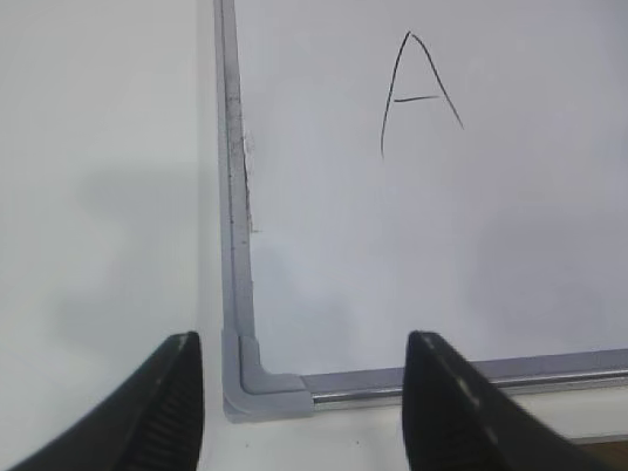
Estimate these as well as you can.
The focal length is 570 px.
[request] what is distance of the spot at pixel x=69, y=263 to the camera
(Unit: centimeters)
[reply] Approximately 35.3 cm.
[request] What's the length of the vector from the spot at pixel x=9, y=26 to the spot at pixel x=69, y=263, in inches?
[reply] Approximately 9.6 in.
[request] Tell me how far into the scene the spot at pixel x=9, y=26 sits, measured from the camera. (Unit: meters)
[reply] Approximately 0.469 m.
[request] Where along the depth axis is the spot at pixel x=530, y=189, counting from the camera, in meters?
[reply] Approximately 0.387 m.
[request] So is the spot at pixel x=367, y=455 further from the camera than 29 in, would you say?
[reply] No.
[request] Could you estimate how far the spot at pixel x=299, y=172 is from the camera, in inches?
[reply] Approximately 15.3 in.
